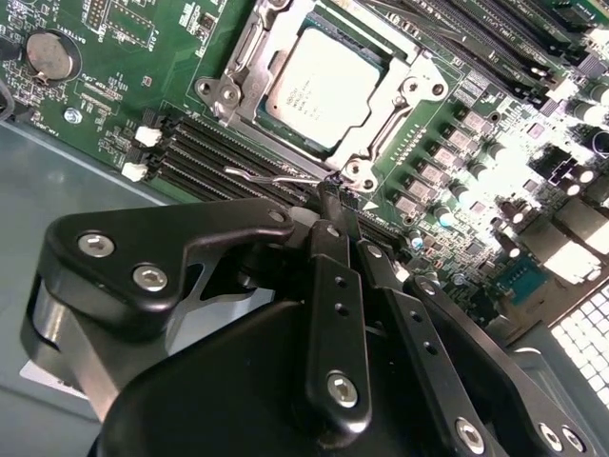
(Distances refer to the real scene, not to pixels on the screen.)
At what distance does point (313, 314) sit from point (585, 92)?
0.586 ft

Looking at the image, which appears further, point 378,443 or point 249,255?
point 249,255

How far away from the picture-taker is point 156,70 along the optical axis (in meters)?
0.176

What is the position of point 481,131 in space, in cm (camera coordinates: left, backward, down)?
(-8.8, -18.4, -4.6)

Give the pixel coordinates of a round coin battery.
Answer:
(50, 53)

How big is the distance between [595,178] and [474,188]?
59 mm

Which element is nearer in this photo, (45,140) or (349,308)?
(349,308)

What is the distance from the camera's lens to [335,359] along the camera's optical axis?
70mm

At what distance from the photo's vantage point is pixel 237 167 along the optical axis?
0.196 metres

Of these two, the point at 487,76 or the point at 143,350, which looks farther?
the point at 487,76

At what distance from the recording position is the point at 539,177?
19.4 cm

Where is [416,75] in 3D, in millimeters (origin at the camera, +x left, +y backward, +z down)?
(-51, -169, -68)

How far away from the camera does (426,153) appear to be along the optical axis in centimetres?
19.0

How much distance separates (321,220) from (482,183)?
11.2 centimetres

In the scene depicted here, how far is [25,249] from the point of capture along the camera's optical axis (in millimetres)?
140

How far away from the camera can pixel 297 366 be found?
0.232 ft

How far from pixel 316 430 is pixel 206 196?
0.533ft

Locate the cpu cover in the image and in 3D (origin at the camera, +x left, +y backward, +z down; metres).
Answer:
(400, 95), at (-0.045, -0.174, -0.061)

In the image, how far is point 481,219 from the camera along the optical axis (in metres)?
0.208

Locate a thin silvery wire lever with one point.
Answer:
(260,179)
